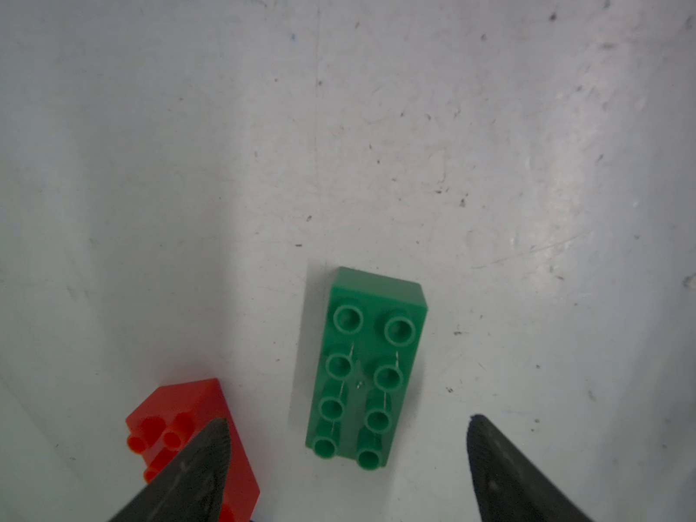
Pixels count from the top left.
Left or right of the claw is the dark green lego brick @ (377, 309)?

right

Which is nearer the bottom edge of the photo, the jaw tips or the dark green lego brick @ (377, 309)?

the jaw tips

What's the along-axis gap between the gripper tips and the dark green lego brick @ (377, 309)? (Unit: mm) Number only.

10

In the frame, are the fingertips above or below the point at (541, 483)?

above

